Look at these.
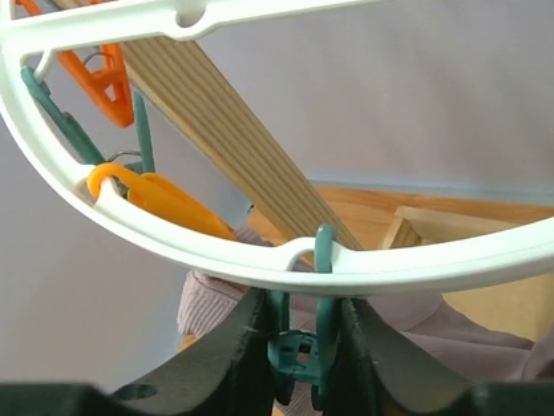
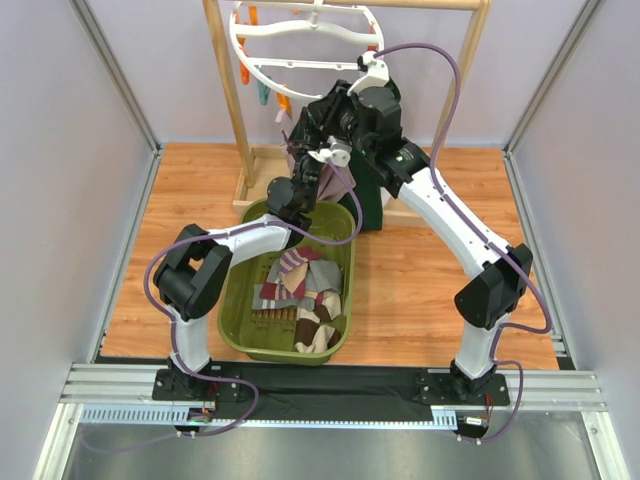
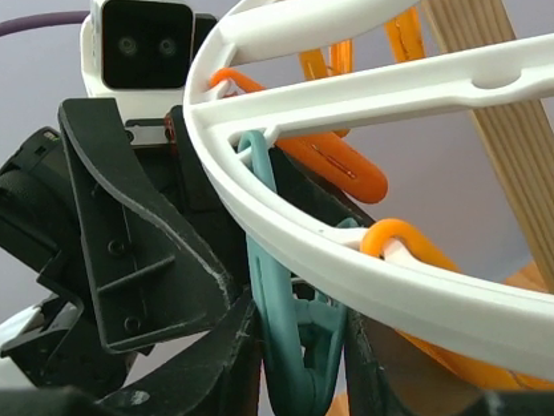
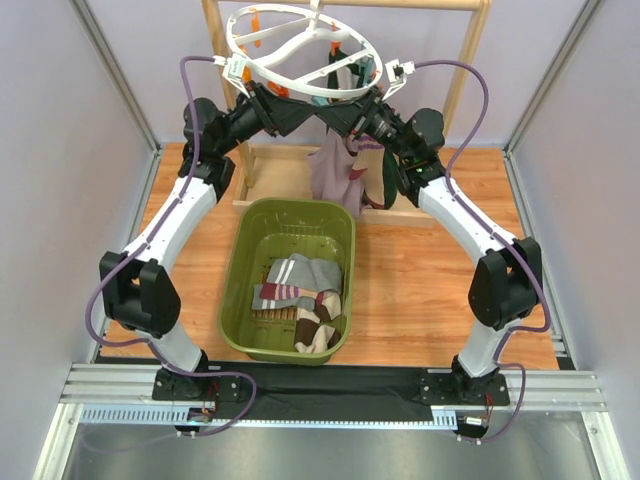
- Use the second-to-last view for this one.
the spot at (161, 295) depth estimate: 183 millimetres
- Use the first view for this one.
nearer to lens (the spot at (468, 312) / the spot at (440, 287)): the spot at (440, 287)
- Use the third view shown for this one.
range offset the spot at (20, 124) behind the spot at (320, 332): 522 millimetres
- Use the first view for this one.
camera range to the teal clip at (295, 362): 143 millimetres
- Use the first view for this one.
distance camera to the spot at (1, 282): 627 millimetres
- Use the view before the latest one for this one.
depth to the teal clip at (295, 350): 120 millimetres
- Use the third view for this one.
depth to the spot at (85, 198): 205 millimetres
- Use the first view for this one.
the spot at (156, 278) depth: 776 millimetres
